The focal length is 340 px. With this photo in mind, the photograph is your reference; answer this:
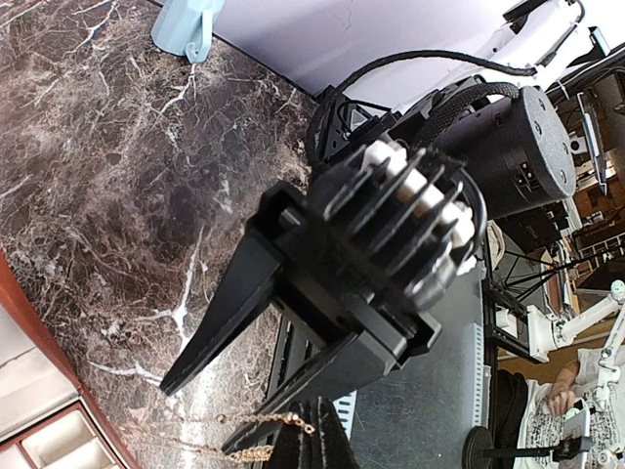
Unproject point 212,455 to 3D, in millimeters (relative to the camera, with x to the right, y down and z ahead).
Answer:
(-89, 212, 267)

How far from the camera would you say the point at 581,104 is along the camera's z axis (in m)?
0.45

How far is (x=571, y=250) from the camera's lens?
12.505ft

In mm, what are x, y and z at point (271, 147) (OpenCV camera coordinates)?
(-45, -123, 453)

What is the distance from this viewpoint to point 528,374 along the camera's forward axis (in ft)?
2.82

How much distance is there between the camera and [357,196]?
0.206 feet

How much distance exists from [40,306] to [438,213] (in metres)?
0.31

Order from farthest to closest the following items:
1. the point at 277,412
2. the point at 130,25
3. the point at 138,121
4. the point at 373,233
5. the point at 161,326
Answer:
the point at 130,25 > the point at 138,121 > the point at 161,326 > the point at 277,412 > the point at 373,233

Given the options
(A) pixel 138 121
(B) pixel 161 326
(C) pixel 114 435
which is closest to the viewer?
(C) pixel 114 435

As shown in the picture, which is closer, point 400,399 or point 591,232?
point 400,399

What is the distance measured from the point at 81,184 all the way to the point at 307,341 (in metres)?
0.30

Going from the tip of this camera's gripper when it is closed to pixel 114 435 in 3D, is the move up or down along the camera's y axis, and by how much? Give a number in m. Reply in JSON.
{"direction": "down", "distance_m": 0.111}

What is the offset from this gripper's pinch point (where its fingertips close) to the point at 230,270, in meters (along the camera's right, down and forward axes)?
(-0.032, -0.040, 0.039)

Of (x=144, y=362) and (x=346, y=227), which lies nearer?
(x=346, y=227)

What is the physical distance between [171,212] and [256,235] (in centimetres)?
23.4

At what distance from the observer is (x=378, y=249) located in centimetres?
6.1

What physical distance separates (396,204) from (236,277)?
0.277 feet

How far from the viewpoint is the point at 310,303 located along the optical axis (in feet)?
0.56

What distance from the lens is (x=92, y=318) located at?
251 millimetres

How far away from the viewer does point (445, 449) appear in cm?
45.3

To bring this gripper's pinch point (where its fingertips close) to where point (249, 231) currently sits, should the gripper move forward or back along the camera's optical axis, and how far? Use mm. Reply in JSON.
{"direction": "forward", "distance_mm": 44}

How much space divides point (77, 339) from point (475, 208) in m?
0.30

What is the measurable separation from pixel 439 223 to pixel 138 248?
0.30 meters

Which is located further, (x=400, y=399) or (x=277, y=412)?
(x=400, y=399)

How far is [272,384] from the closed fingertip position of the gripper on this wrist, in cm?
26.4

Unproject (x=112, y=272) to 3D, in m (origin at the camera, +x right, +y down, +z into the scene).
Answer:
(-0.179, 0.034, 0.277)

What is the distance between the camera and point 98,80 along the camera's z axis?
1.056 ft
